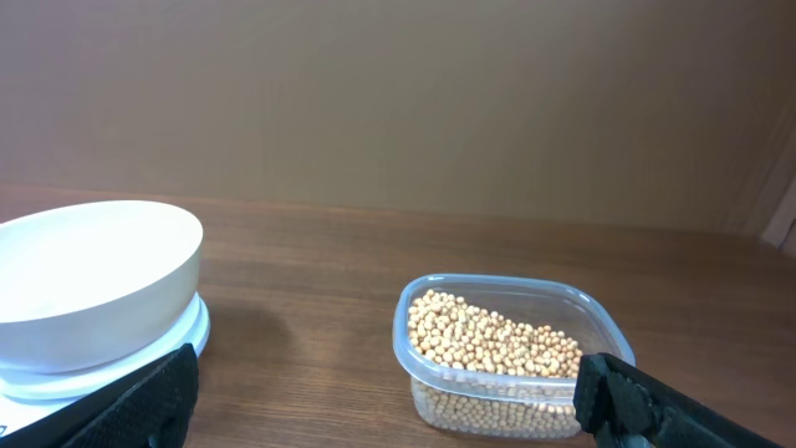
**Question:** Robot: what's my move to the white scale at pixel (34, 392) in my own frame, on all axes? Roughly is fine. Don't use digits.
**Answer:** Left: two hundred thirty-three millimetres; down: one hundred thirty-six millimetres; forward: one hundred sixteen millimetres

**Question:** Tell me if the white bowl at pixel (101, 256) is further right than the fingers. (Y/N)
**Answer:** N

